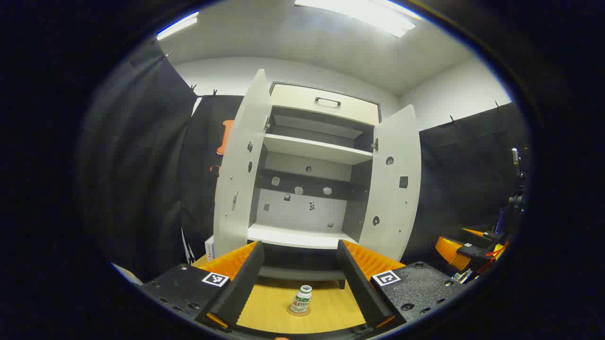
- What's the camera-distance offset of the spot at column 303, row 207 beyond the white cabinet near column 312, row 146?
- 18.5 cm farther.
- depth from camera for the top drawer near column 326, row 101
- Roughly 60.0 cm.
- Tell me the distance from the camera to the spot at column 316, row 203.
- Estimated at 81.3 cm.
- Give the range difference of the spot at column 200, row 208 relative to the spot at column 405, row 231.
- The spot at column 200, row 208 is 57.5 cm farther back.
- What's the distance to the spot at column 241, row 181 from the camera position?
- 40.6 cm.
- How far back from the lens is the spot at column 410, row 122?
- Close to 35.3 cm.
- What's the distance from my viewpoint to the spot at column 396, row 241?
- 32.2 cm, roughly.
